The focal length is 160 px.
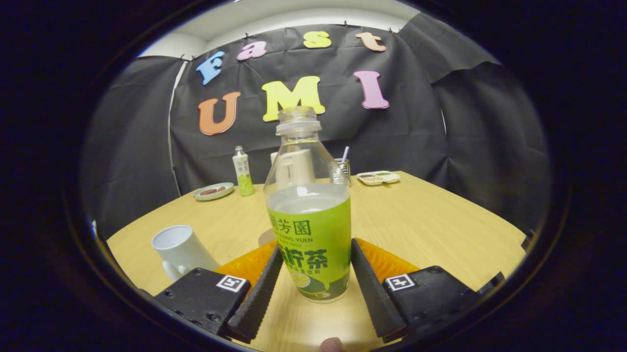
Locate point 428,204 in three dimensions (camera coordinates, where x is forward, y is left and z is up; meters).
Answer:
(0.328, -0.284, -0.075)

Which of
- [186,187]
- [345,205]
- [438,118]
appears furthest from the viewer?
[186,187]

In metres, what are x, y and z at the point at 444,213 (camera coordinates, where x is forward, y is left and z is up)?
(0.264, -0.289, -0.091)

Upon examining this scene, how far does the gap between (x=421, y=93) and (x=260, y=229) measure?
41.75 inches

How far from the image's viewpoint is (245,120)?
0.766 m

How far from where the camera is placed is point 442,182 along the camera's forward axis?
2.444 ft

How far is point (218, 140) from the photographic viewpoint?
77.8 cm

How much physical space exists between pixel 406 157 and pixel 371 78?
1.801 ft

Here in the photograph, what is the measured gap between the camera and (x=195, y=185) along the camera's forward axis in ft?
2.724

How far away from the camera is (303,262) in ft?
0.349

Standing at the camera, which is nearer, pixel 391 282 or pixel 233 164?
pixel 391 282

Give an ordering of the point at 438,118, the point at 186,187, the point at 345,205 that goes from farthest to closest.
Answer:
1. the point at 186,187
2. the point at 438,118
3. the point at 345,205

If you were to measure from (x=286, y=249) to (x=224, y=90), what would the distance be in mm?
1109

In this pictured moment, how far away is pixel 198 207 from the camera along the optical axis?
1.554 ft

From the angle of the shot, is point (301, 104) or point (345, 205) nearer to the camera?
point (345, 205)

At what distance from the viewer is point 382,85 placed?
678 millimetres

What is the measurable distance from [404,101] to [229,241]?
1.021 meters

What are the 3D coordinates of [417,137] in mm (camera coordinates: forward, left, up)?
(716, -551, 267)

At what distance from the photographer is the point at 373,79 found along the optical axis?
0.674m

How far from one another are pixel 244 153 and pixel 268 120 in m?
0.331

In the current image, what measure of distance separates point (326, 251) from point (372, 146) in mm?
767

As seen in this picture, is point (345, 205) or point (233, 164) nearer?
point (345, 205)

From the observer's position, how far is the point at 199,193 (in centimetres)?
60.0
